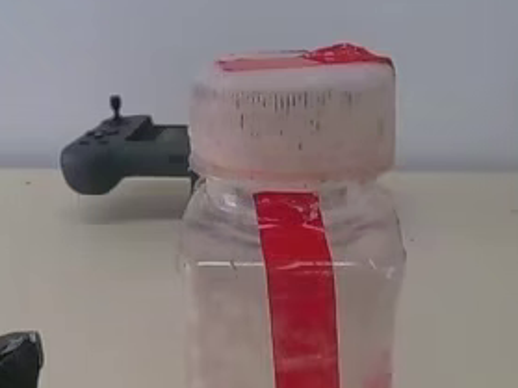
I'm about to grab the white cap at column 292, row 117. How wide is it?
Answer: 2.3cm.
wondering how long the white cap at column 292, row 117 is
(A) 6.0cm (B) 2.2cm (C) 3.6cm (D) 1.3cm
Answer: (C)
